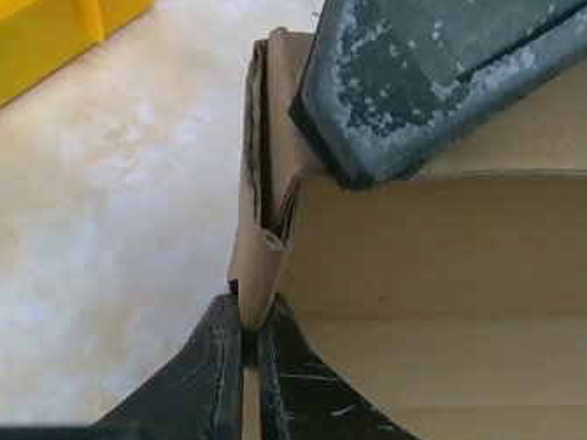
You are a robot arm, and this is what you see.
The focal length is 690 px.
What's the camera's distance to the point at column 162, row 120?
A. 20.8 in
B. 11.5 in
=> B. 11.5 in
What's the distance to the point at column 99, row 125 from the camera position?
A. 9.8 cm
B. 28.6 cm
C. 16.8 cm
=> B. 28.6 cm
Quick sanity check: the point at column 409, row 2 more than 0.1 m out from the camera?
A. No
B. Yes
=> A. No
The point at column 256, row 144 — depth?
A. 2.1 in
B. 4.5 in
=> B. 4.5 in
